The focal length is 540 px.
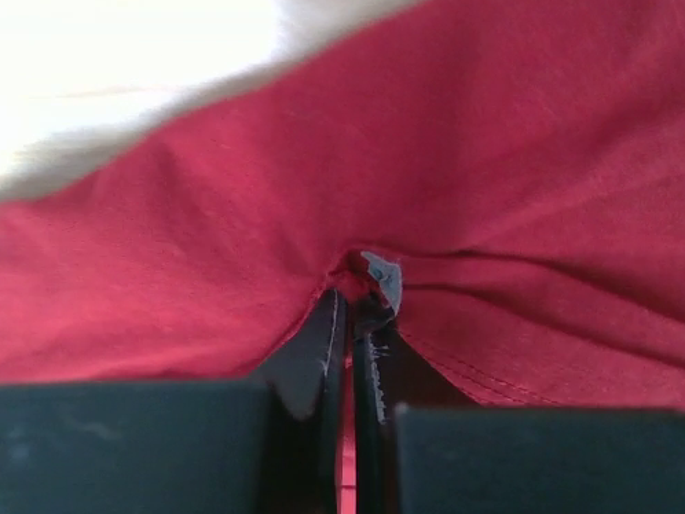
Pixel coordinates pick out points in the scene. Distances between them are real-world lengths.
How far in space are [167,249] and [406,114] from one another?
76mm

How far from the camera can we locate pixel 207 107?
12.7 cm

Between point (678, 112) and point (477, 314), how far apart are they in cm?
6.6

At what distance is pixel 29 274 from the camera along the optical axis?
17.0 centimetres

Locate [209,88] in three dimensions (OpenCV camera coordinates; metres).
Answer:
(-0.031, -0.039, 0.125)

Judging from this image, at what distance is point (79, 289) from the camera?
6.63 inches

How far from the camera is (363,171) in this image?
12.4cm

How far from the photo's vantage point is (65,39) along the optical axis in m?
0.13

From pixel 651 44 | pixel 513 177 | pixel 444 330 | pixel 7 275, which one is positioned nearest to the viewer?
pixel 651 44

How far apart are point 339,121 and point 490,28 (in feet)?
0.12

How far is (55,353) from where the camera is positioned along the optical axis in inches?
7.72

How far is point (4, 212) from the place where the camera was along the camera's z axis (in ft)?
0.53

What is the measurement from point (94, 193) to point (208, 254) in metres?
0.04

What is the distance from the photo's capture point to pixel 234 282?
0.15 meters

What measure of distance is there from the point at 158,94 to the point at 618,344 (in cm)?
13.1

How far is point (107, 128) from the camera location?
139 millimetres

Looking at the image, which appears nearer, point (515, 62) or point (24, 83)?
point (515, 62)

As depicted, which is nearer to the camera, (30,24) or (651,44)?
(651,44)

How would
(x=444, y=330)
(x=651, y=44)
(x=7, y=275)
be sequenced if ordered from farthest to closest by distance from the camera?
1. (x=7, y=275)
2. (x=444, y=330)
3. (x=651, y=44)

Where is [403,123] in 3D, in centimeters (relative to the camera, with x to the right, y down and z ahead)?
(1.3, -2.9, 11.6)

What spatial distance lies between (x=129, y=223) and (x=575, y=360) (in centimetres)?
12.5

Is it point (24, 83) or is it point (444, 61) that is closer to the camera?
point (444, 61)

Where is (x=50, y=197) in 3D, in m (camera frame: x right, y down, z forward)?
(-0.084, -0.017, 0.157)
